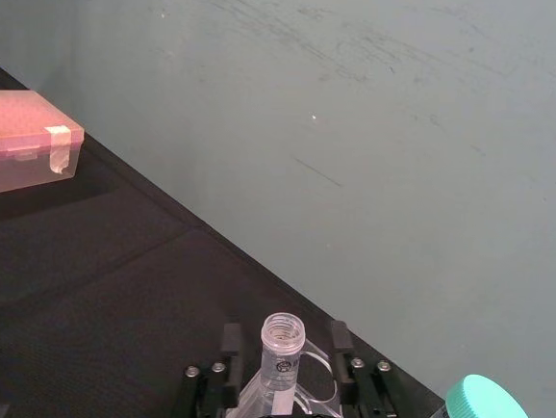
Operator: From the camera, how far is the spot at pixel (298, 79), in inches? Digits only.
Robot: 27
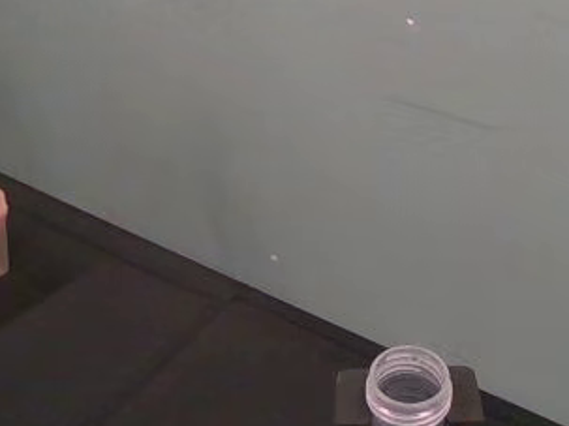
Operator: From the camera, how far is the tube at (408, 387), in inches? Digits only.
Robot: 6
